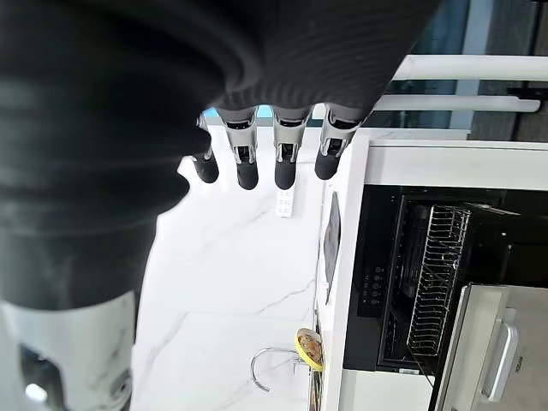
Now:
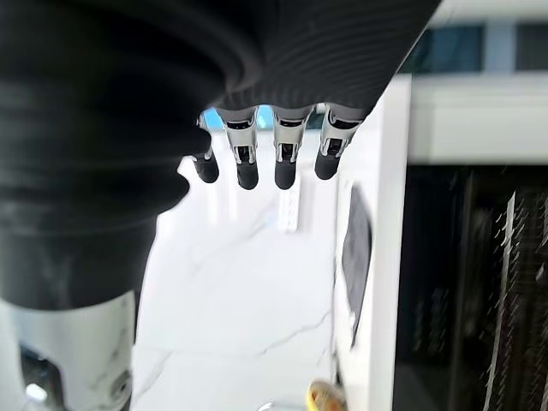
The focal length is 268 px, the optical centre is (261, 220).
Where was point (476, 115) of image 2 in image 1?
[410, 158]
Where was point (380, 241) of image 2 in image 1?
[346, 235]
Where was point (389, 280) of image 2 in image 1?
[350, 259]
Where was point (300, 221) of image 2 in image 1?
[293, 210]
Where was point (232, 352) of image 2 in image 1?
[236, 310]
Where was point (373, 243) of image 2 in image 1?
[341, 238]
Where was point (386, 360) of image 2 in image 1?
[346, 306]
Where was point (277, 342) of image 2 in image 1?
[272, 302]
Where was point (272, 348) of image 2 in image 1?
[267, 306]
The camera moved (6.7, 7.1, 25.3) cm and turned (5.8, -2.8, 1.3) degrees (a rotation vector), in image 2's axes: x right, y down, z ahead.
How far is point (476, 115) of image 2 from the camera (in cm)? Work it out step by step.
Same point in image 1: (410, 158)
Lens distortion: small
Without the rotation = (410, 158) rotated by (-5.8, 2.8, -1.3) degrees = (423, 181)
Shift in y = 181 − 115 = 66 px
Pixels from centre = 181 − 220 = -39 px
Depth = (focal length × move down − pixels from centre × move ahead) ÷ shift = (268 × 7.1 − (-39) × 25.3) ÷ 66 = (1902.8 − (-986.7)) ÷ 66 = 2889.5 ÷ 66 = 43.8 cm
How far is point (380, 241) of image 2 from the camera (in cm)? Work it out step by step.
Same point in image 1: (346, 235)
Lens distortion: small
Without the rotation = (346, 235) rotated by (-5.8, 2.8, -1.3) degrees = (362, 261)
Shift in y = 261 − 241 = 20 px
Pixels from centre = 261 − 220 = 41 px
Depth = (focal length × move down − pixels from centre × move ahead) ÷ shift = (268 × 7.1 − 41 × 25.3) ÷ 20 = (1902.8 − 1037.3) ÷ 20 = 865.5 ÷ 20 = 43.3 cm
